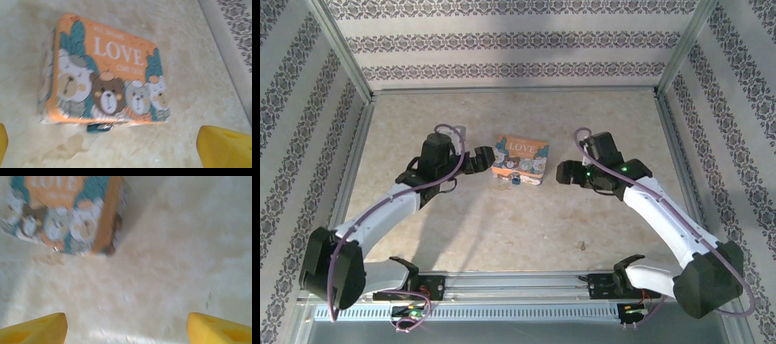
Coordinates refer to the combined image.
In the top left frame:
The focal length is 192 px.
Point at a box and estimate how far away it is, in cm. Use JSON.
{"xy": [103, 77], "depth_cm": 23.4}
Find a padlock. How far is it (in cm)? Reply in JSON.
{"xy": [101, 128], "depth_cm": 25.4}
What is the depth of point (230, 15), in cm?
67.6
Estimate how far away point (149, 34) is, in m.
0.447
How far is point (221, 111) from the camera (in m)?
0.508
